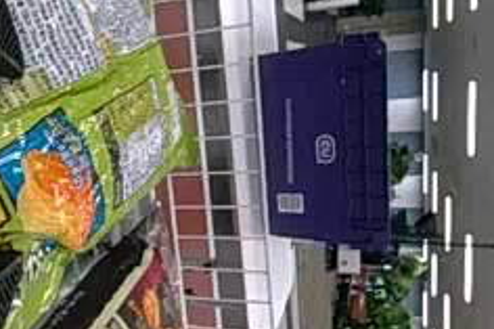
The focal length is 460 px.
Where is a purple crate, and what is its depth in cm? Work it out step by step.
Pixel: (325, 191)
Edges: (322, 47), (326, 242)
Apparent size = √((326 − 322)² + (242 − 47)²) = 195 px
Physical size ≈ 49.9 cm
Distance from the camera = focal length × physical size ÷ apparent size = 460 × 49.9 ÷ 195 = 117.7 cm
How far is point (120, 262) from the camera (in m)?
0.290
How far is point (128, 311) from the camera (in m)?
0.254
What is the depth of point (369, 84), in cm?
106.5
